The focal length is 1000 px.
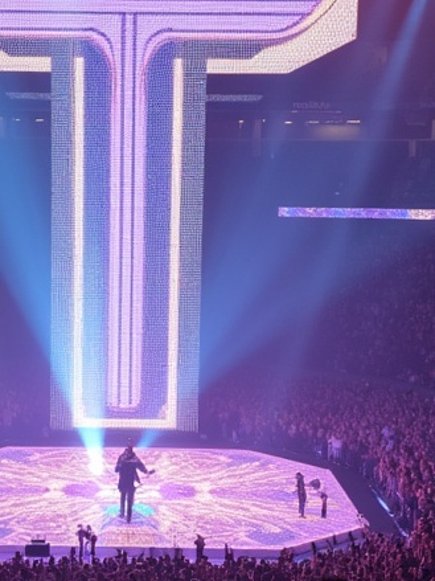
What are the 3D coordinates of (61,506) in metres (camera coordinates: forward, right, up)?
(20.75, -3.27, -4.52)

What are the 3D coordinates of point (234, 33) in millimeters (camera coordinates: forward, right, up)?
(21573, 351, 5490)

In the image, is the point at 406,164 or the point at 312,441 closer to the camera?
the point at 312,441

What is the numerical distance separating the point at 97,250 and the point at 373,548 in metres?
9.69

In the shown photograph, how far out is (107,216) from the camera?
22252 mm

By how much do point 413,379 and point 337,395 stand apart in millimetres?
2613

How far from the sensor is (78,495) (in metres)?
21.5

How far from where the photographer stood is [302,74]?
1625 inches

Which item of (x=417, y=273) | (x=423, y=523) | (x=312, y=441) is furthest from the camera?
(x=417, y=273)

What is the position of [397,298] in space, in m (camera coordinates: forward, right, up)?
(34.59, 6.07, -0.28)

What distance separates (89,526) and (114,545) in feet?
3.64

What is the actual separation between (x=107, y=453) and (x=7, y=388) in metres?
6.22

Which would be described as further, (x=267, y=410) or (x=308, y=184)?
(x=308, y=184)

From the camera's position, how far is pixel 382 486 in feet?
73.9

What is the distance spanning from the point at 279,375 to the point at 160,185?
11.2 metres

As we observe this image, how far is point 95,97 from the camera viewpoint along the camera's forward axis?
2182cm

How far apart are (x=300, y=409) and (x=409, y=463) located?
19.0ft

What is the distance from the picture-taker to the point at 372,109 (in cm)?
3935

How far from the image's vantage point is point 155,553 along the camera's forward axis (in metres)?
18.2

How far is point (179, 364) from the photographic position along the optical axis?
74.4 ft

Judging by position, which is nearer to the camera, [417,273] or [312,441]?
[312,441]

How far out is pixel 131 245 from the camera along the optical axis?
73.3ft

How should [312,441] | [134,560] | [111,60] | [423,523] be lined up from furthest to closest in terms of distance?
[312,441] → [111,60] → [423,523] → [134,560]
